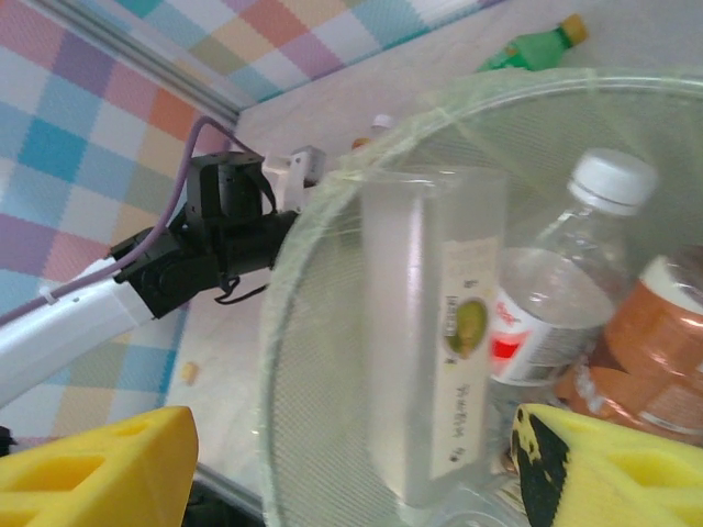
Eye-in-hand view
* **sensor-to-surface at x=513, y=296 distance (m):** 0.216
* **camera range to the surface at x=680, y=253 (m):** 0.176
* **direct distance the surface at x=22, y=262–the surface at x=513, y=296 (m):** 0.794
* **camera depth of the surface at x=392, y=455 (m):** 0.223
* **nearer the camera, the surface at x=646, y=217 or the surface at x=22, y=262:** surface at x=646, y=217
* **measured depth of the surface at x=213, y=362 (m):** 0.762
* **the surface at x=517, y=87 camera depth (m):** 0.188
